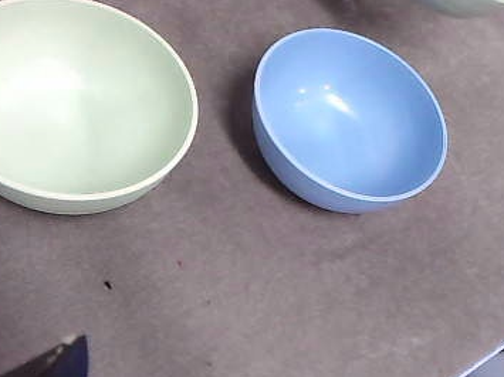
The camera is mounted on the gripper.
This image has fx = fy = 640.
In the approach direction, what's the distance between the fingertips and the bowl at (61,101)? Tell me briefly. Close to 29.0 cm.
sideways offset the bowl at (61,101) vs gripper
Tell me briefly. Maybe 15.3 cm left.
The bowl at (61,101) relative to the end effector axis, up/down, as seen from the wrist camera? Tell me briefly. Roughly 0.4 cm up.
